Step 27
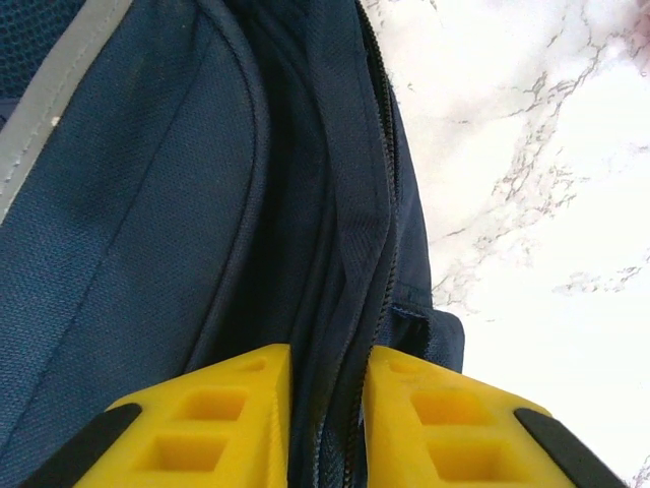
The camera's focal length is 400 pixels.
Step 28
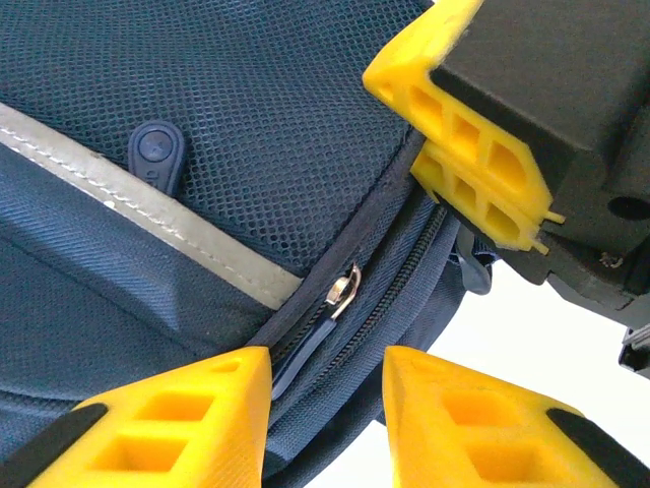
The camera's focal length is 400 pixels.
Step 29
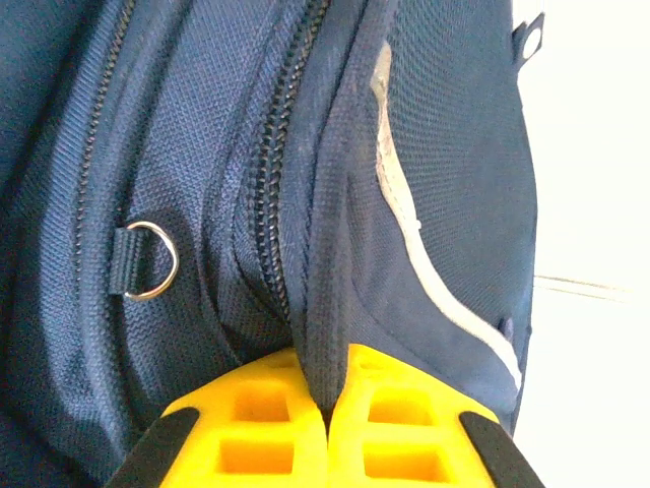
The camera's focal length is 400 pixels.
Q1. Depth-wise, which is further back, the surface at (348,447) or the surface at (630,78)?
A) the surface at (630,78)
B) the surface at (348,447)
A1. A

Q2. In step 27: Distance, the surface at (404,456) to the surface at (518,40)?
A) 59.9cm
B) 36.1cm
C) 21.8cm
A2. C

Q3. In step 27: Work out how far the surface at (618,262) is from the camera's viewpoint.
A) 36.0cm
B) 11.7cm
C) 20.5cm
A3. C

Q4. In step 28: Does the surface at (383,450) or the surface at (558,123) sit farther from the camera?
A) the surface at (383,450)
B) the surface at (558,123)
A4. A

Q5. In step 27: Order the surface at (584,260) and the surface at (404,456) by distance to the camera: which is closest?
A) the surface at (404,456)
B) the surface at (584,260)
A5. A

